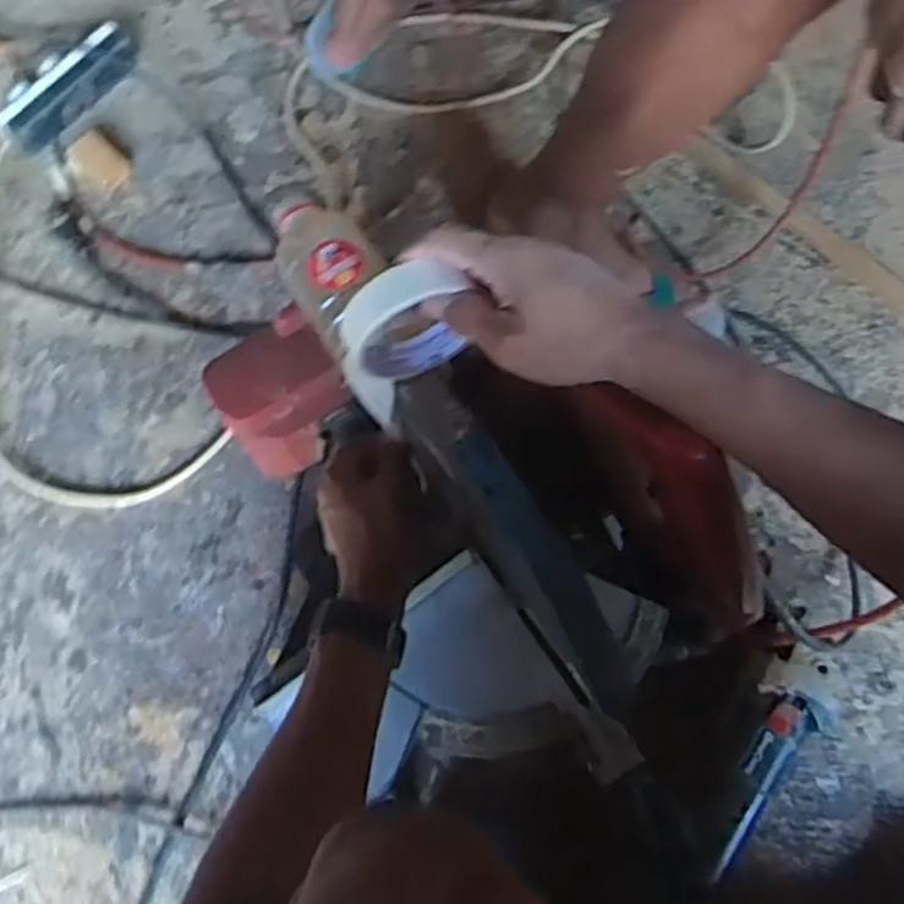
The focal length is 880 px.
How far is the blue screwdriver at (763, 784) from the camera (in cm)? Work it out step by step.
Edge pixels: (812, 710), (707, 879)
True span across the view ≈ 16.0 cm
Span in the image = √((812 - 707)² + (879 - 710)²) = 199 px
Depth = focal length · true span / span in the image = 880 · 16.0 / 199 = 70.8 cm
